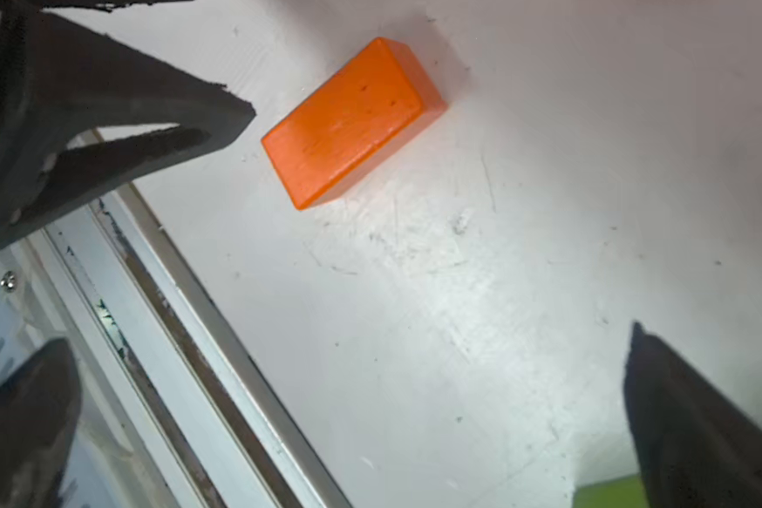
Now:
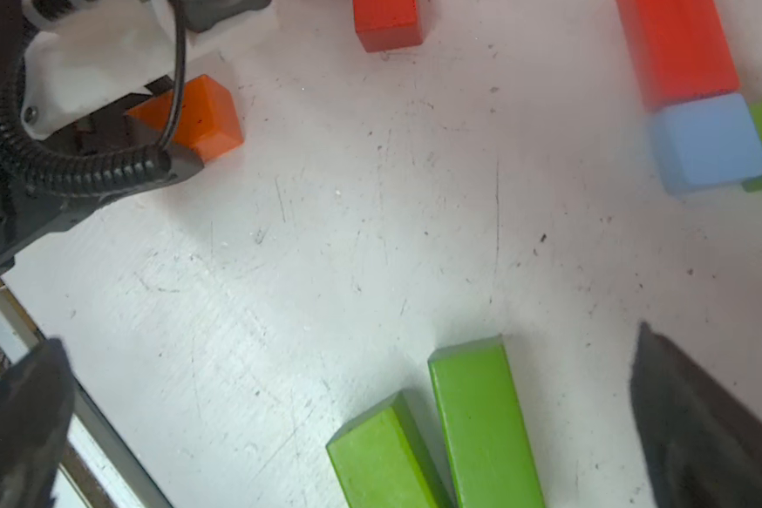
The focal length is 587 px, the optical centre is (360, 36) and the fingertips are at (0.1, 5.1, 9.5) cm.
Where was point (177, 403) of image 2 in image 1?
[359, 405]
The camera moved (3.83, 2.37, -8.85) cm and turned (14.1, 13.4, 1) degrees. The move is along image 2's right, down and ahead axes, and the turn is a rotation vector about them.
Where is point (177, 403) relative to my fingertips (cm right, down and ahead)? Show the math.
Match in image 1: (359, 405)
Lens distortion: small
Without the rotation = (359, 405) rotated by (-14.1, -13.4, -1) degrees = (212, 668)
Shift in y = 668 - 403 = 265 px
Pixels from centre = 668 - 36 = 632 px
Depth = (focal length * move down - pixels from centre * move ahead) / shift = (587 * 2.37 - 632 * (-8.85)) / 265 = (1391.19 - (-5593.2)) / 265 = 6984.39 / 265 = 26.4 cm
Right of the camera: about -8.2 cm
Down from the camera: about 15.5 cm
From the fingertips = (right, down, depth) - fingertips = (-8.2, 15.5, 26.4) - (0.1, 5.1, 9.5) = (-8.3, 10.4, 16.9) cm
Between the fingers? no
